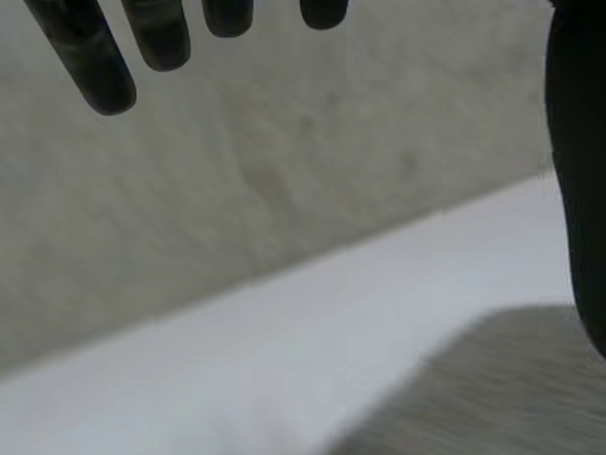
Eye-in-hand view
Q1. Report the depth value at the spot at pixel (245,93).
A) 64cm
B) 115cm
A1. A

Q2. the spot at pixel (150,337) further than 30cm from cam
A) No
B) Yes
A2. B

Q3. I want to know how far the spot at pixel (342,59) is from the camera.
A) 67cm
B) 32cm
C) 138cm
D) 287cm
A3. A

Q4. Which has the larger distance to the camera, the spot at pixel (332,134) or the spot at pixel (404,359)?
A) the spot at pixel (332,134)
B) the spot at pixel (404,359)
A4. A

